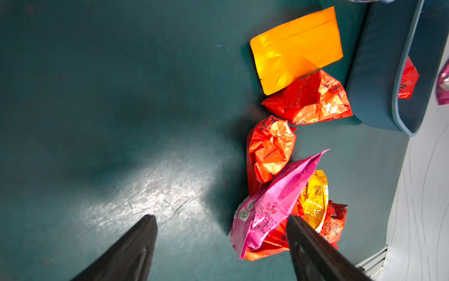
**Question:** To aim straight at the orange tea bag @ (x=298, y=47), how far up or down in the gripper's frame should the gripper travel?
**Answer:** 92 millimetres up.

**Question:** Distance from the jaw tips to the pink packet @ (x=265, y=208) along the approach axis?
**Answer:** Roughly 41 millimetres.

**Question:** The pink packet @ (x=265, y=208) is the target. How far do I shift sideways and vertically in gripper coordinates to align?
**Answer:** 40 millimetres right, 34 millimetres down.

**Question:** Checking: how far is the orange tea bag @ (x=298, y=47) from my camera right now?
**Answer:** Roughly 164 millimetres.

